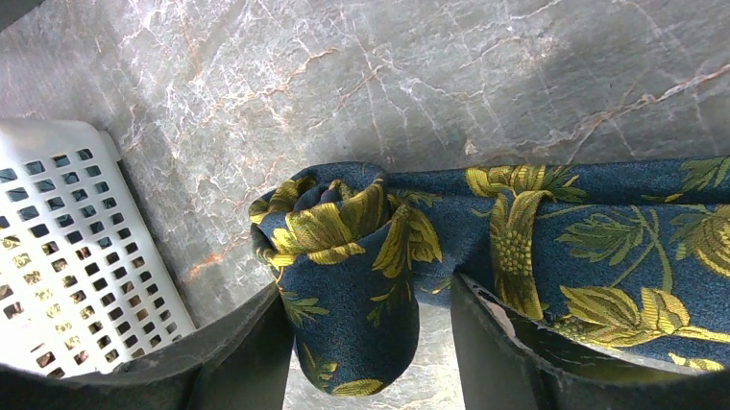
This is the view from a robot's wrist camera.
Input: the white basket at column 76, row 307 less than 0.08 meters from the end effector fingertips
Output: No.
